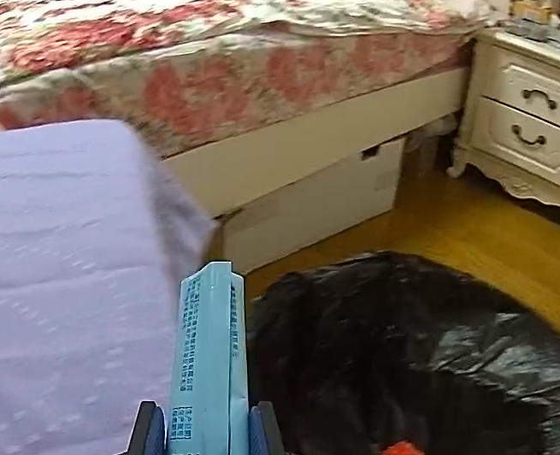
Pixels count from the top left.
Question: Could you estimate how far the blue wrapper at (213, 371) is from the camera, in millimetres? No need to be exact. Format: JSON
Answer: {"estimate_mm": 121}

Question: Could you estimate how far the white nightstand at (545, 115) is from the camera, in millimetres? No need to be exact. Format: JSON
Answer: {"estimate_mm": 1528}

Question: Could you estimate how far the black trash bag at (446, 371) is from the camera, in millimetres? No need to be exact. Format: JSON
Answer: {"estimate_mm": 381}

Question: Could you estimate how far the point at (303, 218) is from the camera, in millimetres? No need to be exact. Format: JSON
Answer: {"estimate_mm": 1343}

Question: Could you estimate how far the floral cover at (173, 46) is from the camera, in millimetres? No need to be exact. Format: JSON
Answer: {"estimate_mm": 819}

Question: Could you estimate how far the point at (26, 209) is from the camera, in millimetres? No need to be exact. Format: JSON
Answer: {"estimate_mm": 308}

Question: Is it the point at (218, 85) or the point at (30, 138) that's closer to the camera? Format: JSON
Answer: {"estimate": "point at (30, 138)"}

